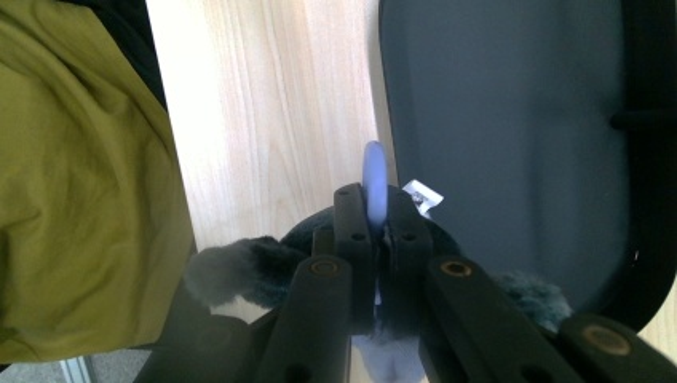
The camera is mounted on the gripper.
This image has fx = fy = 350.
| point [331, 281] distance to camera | 6.7 cm |
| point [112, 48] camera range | 31.3 cm |
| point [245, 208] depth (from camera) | 25.4 cm |
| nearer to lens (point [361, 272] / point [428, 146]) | Point [361, 272] |
